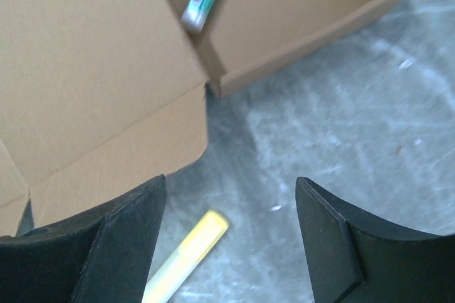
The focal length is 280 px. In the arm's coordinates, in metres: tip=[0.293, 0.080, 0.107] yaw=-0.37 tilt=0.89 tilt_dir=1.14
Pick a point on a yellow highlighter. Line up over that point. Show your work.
Yellow highlighter: at (164, 283)
Where the gripper would land: (227, 172)
Offset right in the image ≈ -0.055 m
Offset up in the image ≈ -0.094 m
Image right, in the arm's axes = (cos(yaw), sin(yaw)) = (cos(-0.37), sin(-0.37)) = (0.932, -0.362)
Image up, in the arm's axes = (-sin(yaw), cos(yaw)) = (0.362, 0.932)
Move = offset right × image right + offset up × image up = -0.055 × (0.932, -0.362) + (-0.094) × (0.362, 0.932) = (-0.085, -0.068) m
Target = tip + move = (0.293, 0.080) + (-0.085, -0.068) = (0.208, 0.012) m
Length of the move = √((-0.085)² + (-0.068)²) = 0.109 m
Lined up to begin with (within 0.02 m)? 0.109 ≥ 0.02, so no
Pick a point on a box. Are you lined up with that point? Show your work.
Box: at (90, 69)
Where the gripper would land: (227, 172)
Offset right in the image ≈ -0.105 m
Offset up in the image ≈ 0.083 m
Image right, in the arm's axes = (cos(yaw), sin(yaw)) = (cos(-0.37), sin(-0.37)) = (0.932, -0.362)
Image up, in the arm's axes = (-sin(yaw), cos(yaw)) = (0.362, 0.932)
Move = offset right × image right + offset up × image up = -0.105 × (0.932, -0.362) + 0.083 × (0.362, 0.932) = (-0.068, 0.115) m
Target = tip + move = (0.293, 0.080) + (-0.068, 0.115) = (0.225, 0.195) m
Length of the move = √((-0.068)² + 0.115²) = 0.134 m
Lined up (within 0.02 m)? 0.134 ≥ 0.02, so no
